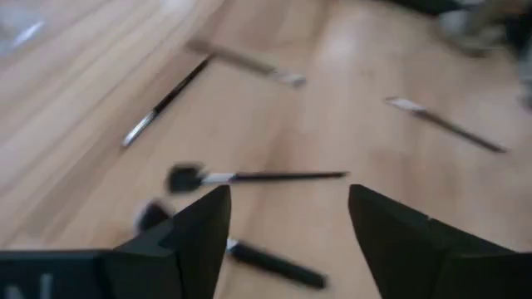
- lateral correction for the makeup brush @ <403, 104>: right by 154 mm
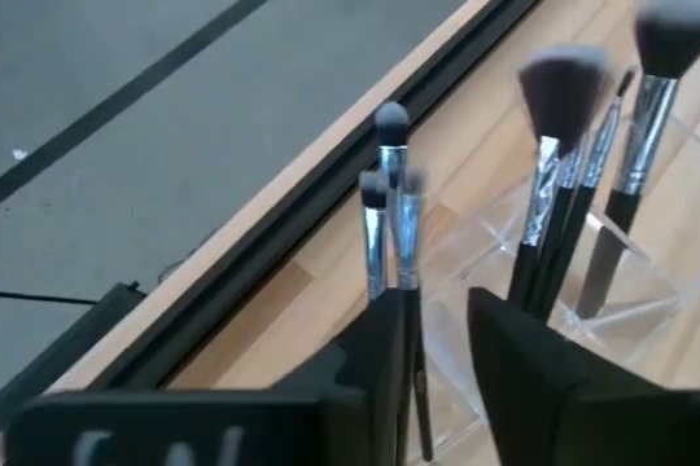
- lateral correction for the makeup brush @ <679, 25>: right by 83 mm
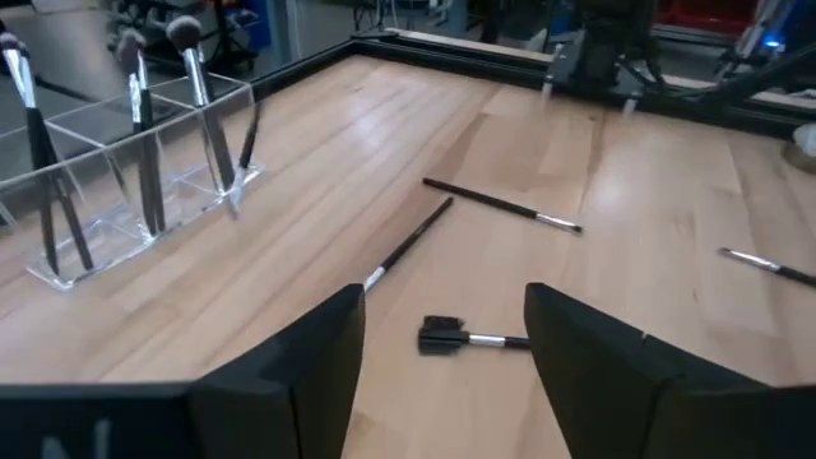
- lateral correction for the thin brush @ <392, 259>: left by 24 mm
